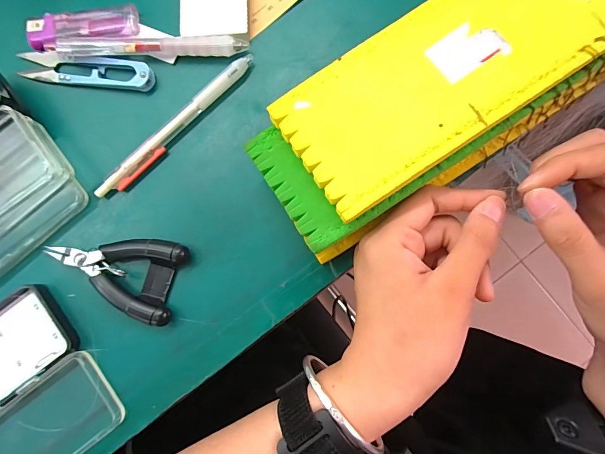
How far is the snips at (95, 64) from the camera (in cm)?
25.5
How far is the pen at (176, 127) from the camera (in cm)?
24.5
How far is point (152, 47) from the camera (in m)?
0.24
